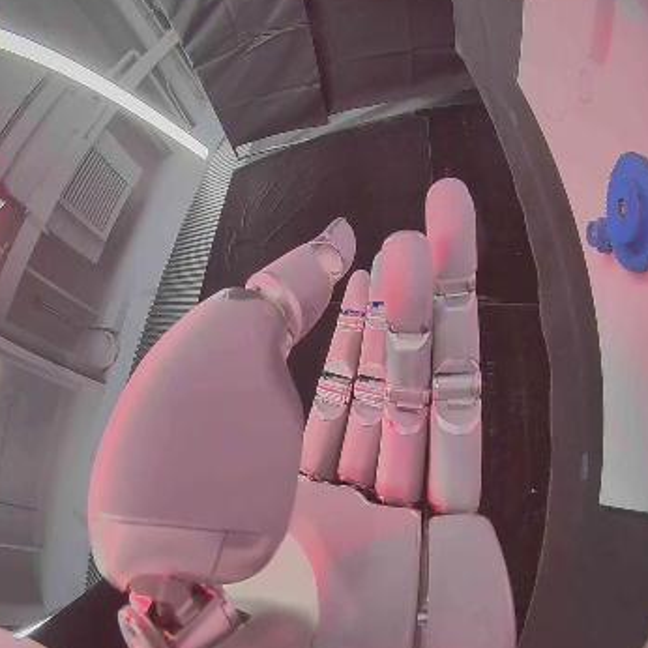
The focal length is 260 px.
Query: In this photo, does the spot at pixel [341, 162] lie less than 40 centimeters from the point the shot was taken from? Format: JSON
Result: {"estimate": false}
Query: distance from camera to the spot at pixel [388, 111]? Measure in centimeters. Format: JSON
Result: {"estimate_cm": 108}
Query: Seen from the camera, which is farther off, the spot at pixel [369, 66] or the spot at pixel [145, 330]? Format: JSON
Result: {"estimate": "spot at pixel [145, 330]"}
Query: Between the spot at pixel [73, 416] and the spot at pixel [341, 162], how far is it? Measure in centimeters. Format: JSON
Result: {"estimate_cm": 194}
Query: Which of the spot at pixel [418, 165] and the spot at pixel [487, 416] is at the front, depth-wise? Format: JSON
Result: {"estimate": "spot at pixel [487, 416]"}
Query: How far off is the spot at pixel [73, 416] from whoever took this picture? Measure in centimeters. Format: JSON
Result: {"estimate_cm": 104}
